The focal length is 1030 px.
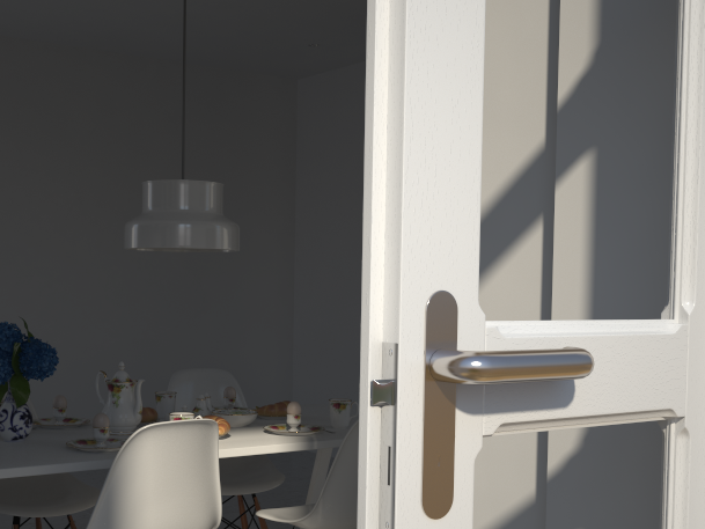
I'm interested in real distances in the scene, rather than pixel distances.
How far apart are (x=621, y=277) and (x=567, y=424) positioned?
0.46m

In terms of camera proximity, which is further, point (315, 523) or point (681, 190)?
point (315, 523)

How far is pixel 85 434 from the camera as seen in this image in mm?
3132

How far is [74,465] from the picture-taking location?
264 cm

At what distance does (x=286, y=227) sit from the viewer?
23.5 feet

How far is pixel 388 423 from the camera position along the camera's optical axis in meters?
0.96

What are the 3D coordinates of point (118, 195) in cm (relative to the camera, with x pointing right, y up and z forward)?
(-147, 44, 637)

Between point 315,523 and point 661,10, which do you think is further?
point 315,523

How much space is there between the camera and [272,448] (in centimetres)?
303

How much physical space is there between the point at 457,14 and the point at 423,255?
0.23 metres

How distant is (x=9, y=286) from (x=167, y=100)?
159 centimetres

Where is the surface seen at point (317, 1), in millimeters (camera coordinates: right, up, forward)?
(-181, 1321, 5279)

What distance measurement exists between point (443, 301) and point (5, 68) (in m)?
5.51

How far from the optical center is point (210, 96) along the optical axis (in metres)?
6.80

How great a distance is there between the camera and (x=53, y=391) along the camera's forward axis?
239 inches

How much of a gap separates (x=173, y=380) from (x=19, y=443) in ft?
3.68

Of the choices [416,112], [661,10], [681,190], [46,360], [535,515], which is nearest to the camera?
[416,112]

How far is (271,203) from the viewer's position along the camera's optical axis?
709 cm

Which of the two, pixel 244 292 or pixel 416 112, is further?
pixel 244 292

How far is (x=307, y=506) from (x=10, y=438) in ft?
3.25

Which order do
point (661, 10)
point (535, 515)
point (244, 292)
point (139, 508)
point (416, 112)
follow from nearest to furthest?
point (416, 112), point (661, 10), point (535, 515), point (139, 508), point (244, 292)

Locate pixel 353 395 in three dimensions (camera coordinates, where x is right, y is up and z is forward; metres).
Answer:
(0.01, -0.85, 6.64)

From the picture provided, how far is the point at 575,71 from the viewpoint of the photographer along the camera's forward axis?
1.59 meters
